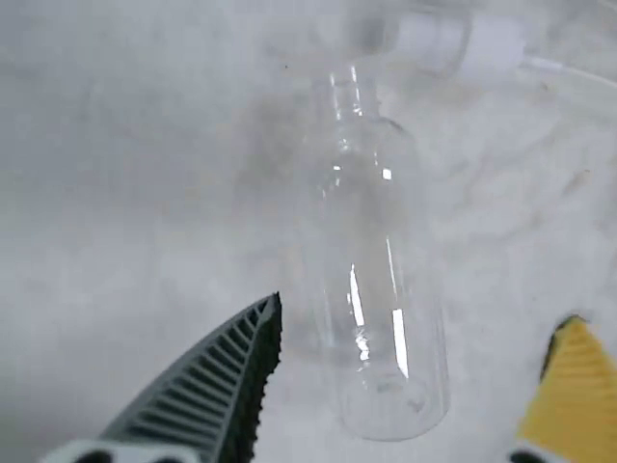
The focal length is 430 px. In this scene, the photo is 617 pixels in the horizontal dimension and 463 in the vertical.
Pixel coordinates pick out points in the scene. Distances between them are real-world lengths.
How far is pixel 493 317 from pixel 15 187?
0.598 feet

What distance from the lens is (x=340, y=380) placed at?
0.577 ft

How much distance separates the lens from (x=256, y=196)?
0.517ft

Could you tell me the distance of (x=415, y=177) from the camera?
160mm

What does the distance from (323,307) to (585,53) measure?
131 millimetres

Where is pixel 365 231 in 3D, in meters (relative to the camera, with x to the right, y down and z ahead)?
(0.021, -0.001, 0.163)

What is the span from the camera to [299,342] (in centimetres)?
17.1

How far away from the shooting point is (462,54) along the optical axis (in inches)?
5.93

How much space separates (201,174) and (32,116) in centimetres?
5.8

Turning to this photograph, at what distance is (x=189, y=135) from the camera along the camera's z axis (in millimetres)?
151

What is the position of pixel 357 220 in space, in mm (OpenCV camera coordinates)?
(17, -5, 162)

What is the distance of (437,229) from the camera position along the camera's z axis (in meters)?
0.164

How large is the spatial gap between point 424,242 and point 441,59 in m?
0.065

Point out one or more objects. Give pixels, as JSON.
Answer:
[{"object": "clear bottle", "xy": [386, 289]}]

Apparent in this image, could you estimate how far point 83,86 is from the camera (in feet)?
0.478
